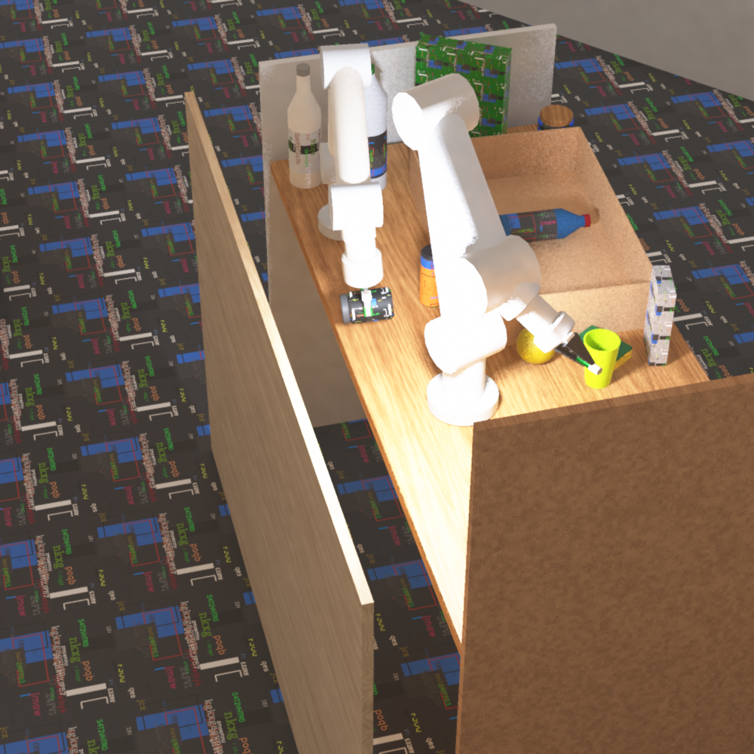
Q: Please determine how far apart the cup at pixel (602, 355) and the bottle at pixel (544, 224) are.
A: 0.50 m.
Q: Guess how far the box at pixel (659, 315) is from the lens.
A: 3.54 m.
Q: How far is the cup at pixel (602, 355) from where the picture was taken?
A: 3.51 m.
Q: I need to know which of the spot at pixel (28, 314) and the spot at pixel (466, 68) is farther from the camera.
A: The spot at pixel (28, 314).
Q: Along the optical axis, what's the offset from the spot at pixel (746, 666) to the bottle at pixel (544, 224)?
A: 0.68 m.
